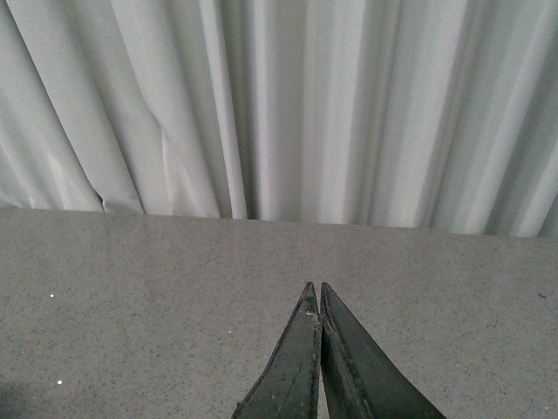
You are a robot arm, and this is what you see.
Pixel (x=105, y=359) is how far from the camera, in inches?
approximately 16.1 inches
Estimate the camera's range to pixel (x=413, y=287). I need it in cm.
approximately 51.0 centimeters
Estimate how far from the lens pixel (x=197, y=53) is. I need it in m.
approximately 0.537 meters
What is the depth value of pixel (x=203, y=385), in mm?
approximately 380 millimeters
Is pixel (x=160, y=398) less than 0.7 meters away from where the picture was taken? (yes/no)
yes
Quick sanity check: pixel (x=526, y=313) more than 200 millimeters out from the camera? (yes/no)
yes
